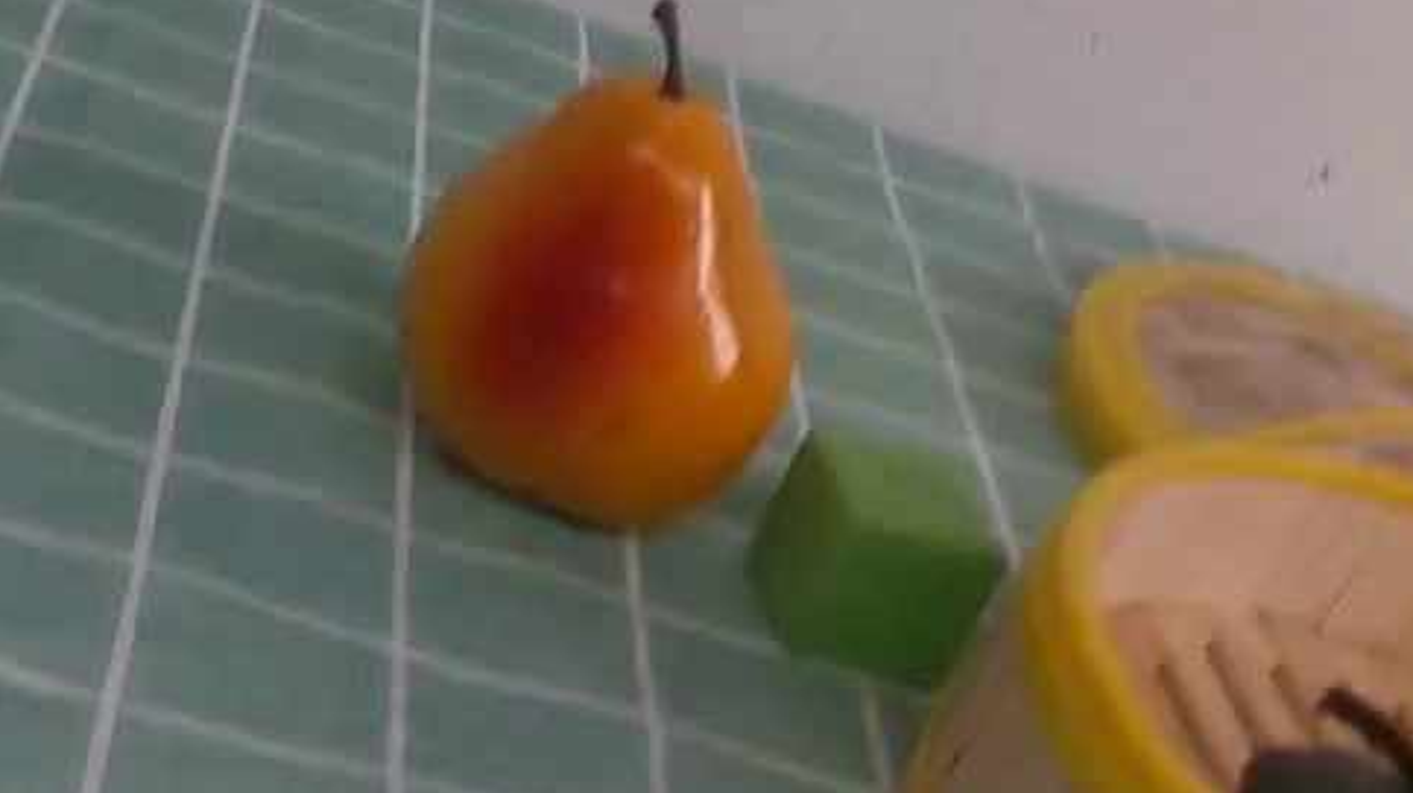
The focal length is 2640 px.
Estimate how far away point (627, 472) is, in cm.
50.2
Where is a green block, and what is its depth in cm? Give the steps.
Location: (873, 554)
Opposite edges: (845, 664), (910, 449)
Size in the image = sqrt((910 - 845)**2 + (664 - 449)**2) = 225 px
Real size ~ 4.5 cm
Depth = focal length * real size / size in the image = 2640 * 4.5 / 225 = 52.8 cm
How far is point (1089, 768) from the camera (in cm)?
39.7
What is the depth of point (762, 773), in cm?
46.6
